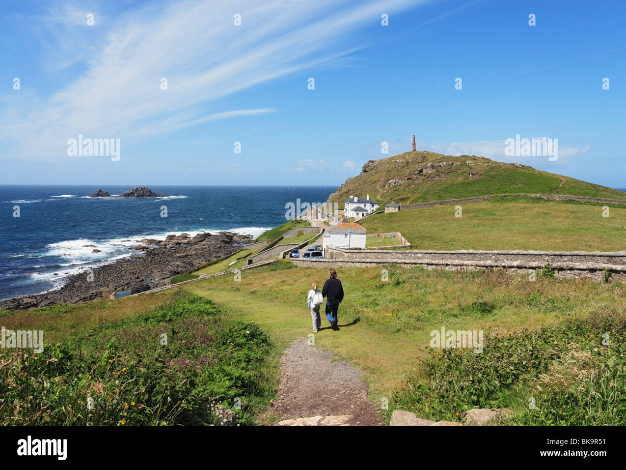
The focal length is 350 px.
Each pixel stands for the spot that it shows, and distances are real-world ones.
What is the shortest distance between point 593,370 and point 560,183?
3324 inches

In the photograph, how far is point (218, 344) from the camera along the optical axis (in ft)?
34.0

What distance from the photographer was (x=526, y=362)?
7.12m

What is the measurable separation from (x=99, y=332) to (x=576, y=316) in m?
16.7

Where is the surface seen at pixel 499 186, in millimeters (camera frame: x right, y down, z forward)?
(40536, -10480, 75647)

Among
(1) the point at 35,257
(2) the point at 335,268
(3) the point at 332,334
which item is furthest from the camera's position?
(1) the point at 35,257

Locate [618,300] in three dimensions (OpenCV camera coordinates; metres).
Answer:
(10.66, 2.27, 12.15)

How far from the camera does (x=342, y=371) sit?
30.0 ft

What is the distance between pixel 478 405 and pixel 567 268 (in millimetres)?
14346

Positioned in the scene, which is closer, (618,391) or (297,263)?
(618,391)

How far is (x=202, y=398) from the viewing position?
6109 millimetres

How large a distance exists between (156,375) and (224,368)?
239 centimetres

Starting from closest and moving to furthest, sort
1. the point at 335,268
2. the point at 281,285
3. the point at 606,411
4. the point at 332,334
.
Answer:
the point at 606,411 → the point at 332,334 → the point at 281,285 → the point at 335,268

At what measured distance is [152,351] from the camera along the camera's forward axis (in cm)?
916

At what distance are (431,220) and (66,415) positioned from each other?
5455 centimetres

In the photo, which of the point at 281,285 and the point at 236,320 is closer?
the point at 236,320

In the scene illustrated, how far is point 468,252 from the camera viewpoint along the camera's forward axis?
2441cm

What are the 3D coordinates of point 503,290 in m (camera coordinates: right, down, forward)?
(8.27, 2.40, 15.11)

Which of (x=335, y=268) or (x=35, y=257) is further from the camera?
(x=35, y=257)

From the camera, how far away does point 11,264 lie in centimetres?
5900

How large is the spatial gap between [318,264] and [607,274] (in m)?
22.6

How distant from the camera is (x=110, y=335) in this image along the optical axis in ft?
40.7
